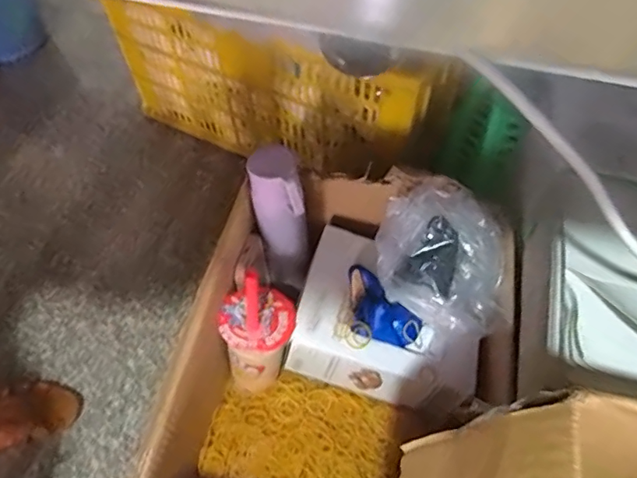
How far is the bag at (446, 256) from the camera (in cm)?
60.0
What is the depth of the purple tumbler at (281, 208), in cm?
65.5
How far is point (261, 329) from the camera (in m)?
0.560
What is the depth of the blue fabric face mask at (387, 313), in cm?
61.7
